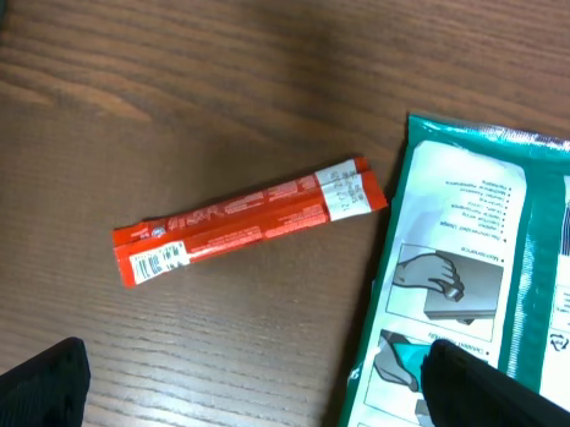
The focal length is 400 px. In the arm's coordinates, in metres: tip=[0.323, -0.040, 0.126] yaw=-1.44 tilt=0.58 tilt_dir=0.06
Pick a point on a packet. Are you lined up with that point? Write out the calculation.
Packet: pixel (164, 244)
Spot straight below the gripper: (238, 307)
Offset right in the image ≈ -0.043 m
Offset up in the image ≈ 0.036 m
Image right, in the arm's axes = (cos(yaw), sin(yaw)) = (cos(-1.44), sin(-1.44)) = (0.130, -0.991)
Image up, in the arm's axes = (-sin(yaw), cos(yaw)) = (0.991, 0.130)
Move = offset right · image right + offset up · image up = -0.043 · (0.130, -0.991) + 0.036 · (0.991, 0.130) = (0.030, 0.047) m
New position = tip + move = (0.323, -0.040) + (0.030, 0.047) = (0.353, 0.007) m
Length of the move = √(0.030² + 0.047²) = 0.056 m
Lined up (within 0.02 m)? 0.056 ≥ 0.02, so no
